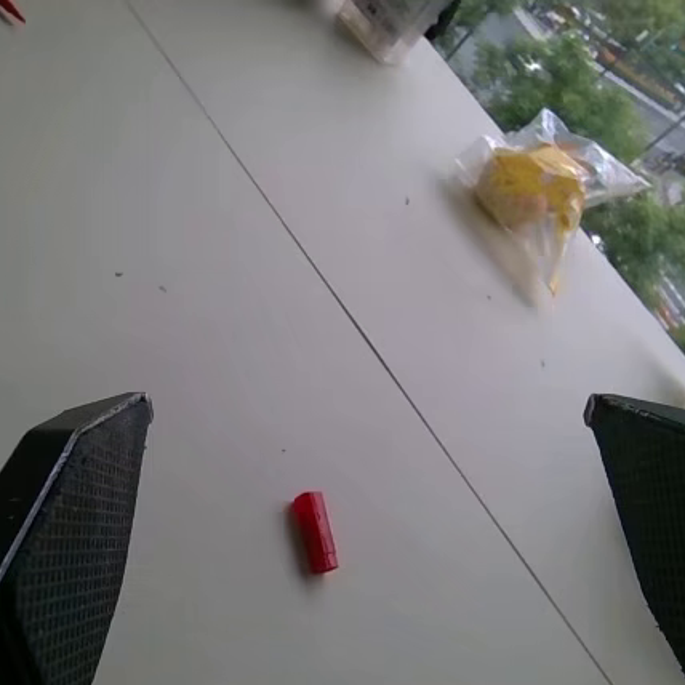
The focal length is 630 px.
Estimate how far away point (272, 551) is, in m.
0.211
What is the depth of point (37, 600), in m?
0.063
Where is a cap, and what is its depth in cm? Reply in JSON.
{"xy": [316, 533], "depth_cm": 21.8}
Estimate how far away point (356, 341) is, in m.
0.305
